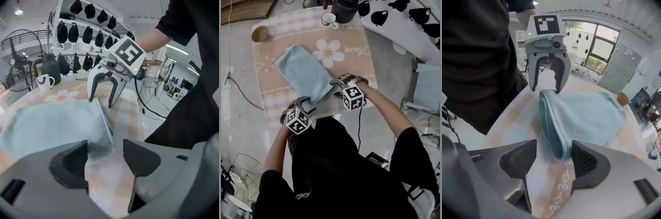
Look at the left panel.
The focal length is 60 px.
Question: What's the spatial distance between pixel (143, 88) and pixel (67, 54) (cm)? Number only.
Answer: 141.8

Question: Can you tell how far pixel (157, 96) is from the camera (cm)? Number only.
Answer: 123.6

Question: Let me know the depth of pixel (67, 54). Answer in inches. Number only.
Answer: 22.6

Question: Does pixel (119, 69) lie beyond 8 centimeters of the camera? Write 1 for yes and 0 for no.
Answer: 1

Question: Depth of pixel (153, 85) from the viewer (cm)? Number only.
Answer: 110.2

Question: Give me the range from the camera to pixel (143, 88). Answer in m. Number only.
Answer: 1.225

